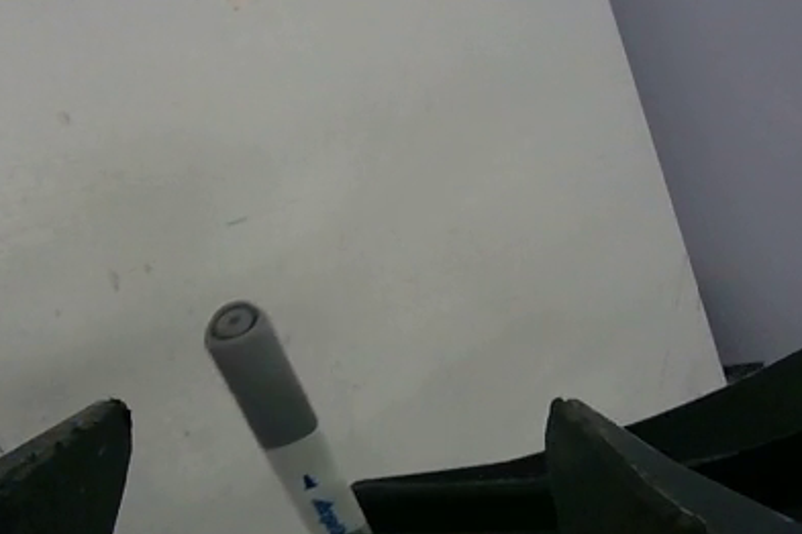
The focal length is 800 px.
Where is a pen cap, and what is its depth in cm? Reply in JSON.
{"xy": [245, 349], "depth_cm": 14.1}
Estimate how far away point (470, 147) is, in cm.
47.1
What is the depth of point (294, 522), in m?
0.350
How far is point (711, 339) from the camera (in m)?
0.649
